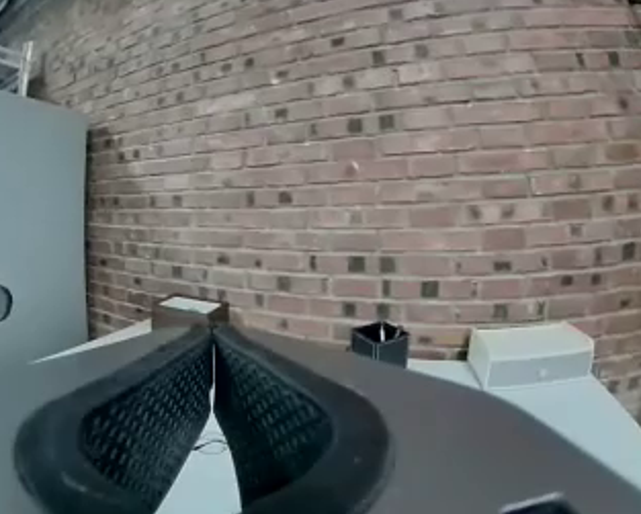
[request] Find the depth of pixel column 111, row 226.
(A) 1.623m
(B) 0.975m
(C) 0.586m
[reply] B
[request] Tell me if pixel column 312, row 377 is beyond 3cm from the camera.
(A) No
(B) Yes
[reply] B
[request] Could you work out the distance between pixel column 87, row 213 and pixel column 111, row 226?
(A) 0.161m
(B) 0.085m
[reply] A
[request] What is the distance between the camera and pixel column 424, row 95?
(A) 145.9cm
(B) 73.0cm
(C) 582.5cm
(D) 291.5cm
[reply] B
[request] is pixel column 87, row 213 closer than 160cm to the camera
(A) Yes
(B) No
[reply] A
